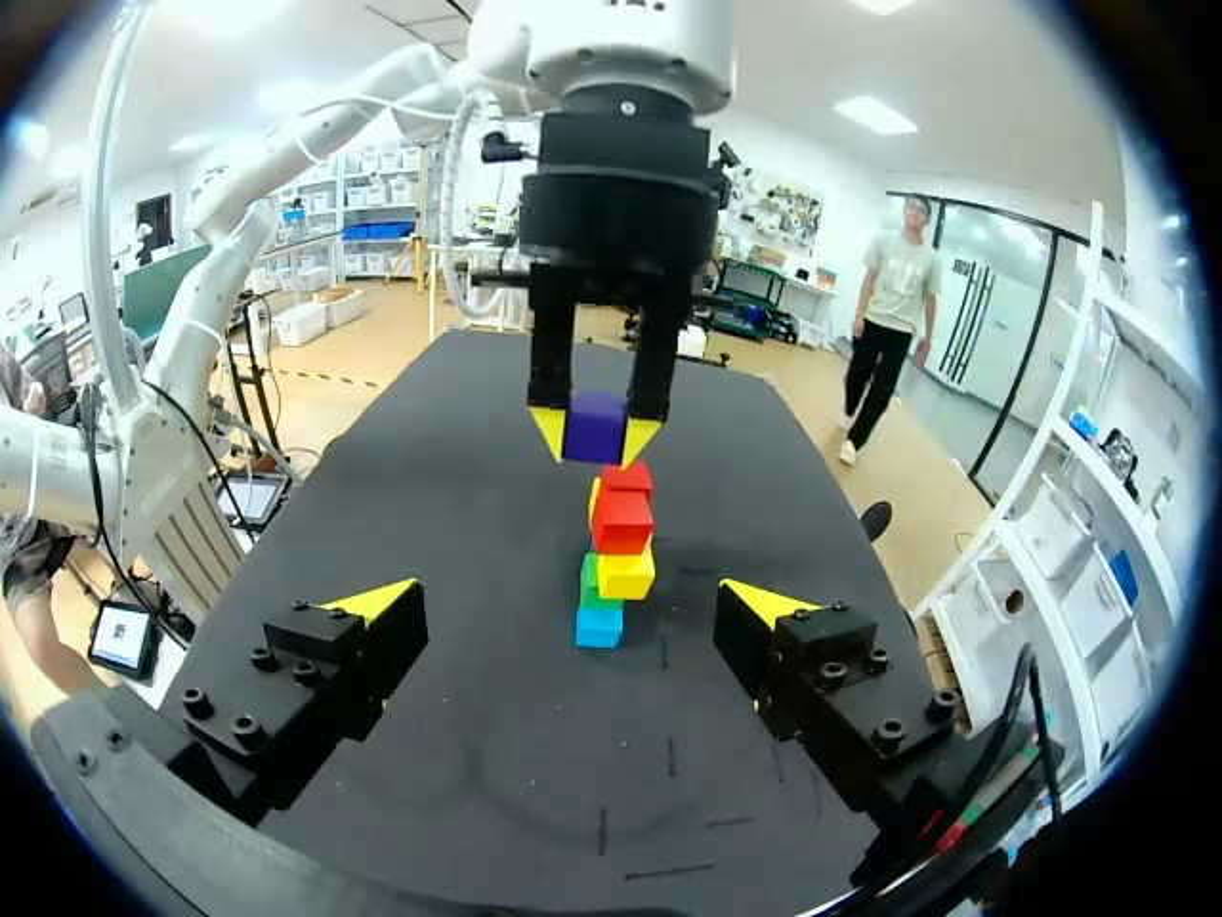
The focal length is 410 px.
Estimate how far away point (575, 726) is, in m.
0.223
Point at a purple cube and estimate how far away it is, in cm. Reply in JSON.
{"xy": [596, 425], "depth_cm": 21.7}
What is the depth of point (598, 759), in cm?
20.4
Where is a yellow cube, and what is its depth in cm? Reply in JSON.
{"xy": [625, 577], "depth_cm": 24.1}
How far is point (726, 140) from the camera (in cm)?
330.5
